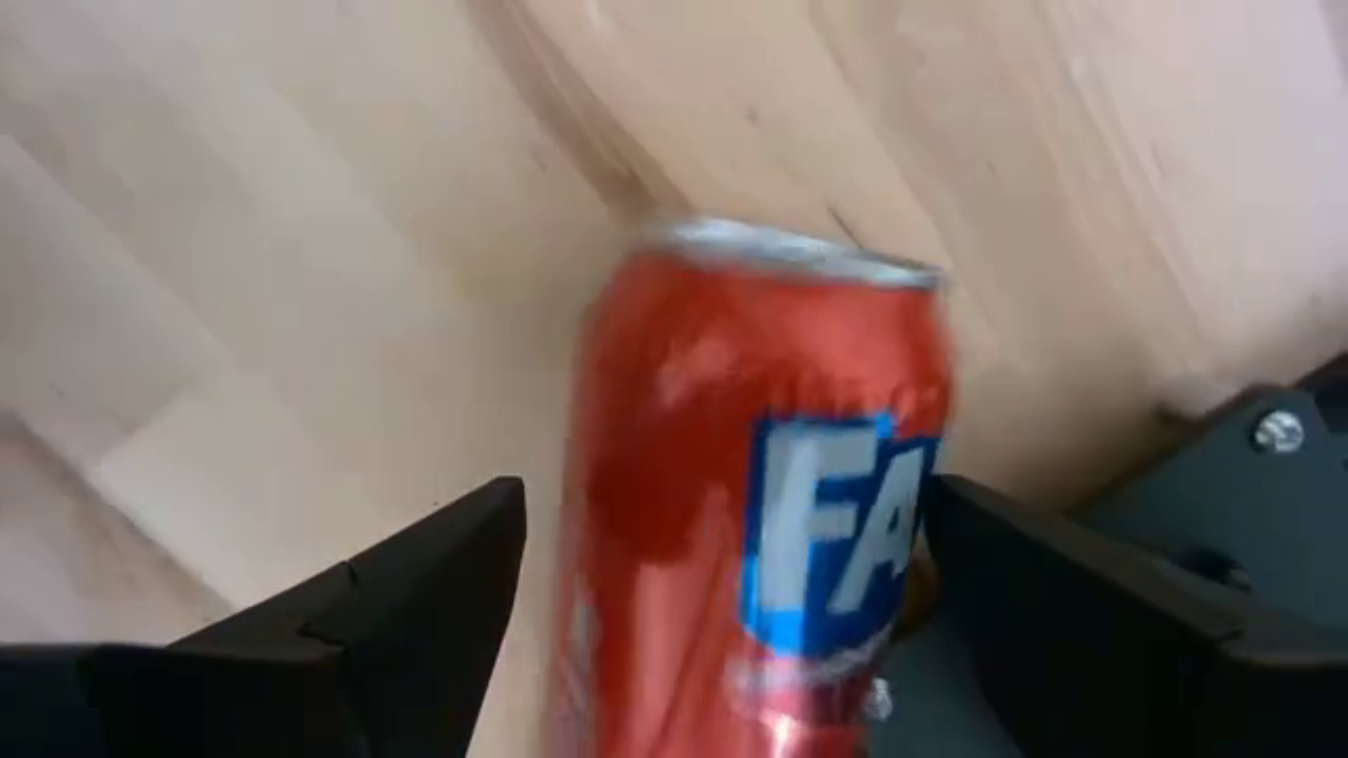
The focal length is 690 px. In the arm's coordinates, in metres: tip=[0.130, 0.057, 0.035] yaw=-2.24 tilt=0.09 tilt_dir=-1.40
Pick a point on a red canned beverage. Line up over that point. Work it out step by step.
Red canned beverage: at (761, 506)
Where the gripper would land: (739, 499)
Gap right in the image: about 0.002 m
Gap up in the image: about 0.002 m
Image right, in the arm's axes = (cos(yaw), sin(yaw)) = (cos(-2.24), sin(-2.24)) = (-0.620, -0.784)
Image up, in the arm's axes = (-sin(yaw), cos(yaw)) = (0.784, -0.620)
Move = gap right * image right + gap up * image up = 0.002 * (-0.620, -0.784) + 0.002 * (0.784, -0.620) = (0.000, -0.003) m
Goal = tip + move = (0.130, 0.057) + (0.000, -0.003) = (0.130, 0.054) m
Distance to move = sqrt(0.000^2 + (-0.003)^2) = 0.003 m
Lined up to begin with (within 0.02 m)? 0.003 < 0.02, so yes
